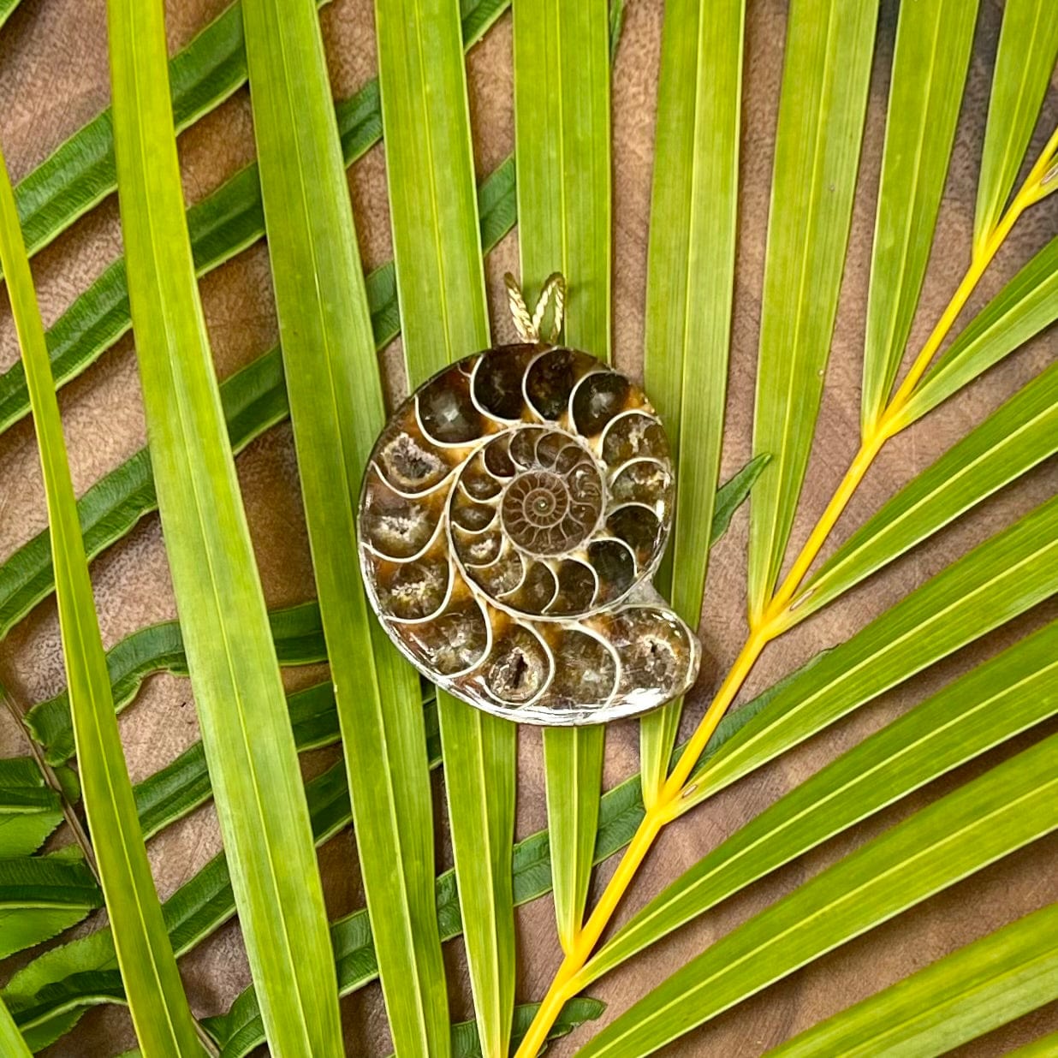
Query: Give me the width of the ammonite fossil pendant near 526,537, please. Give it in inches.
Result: 1.4 in, roughly.
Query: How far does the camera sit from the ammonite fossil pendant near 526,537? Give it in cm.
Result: 17.9 cm.
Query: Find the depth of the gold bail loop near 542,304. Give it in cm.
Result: It's about 18.1 cm away.
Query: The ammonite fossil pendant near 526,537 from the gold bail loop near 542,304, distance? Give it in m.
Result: Roughly 0.027 m.
